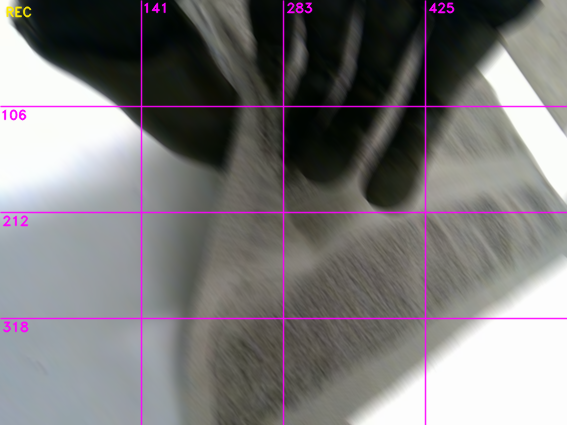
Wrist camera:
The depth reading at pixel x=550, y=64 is 0.531 meters.
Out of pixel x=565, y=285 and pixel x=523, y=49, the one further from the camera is pixel x=523, y=49.
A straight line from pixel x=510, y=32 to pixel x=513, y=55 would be 0.038 meters long.
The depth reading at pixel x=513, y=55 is 0.563 meters.
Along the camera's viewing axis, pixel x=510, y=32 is 0.563 meters out.
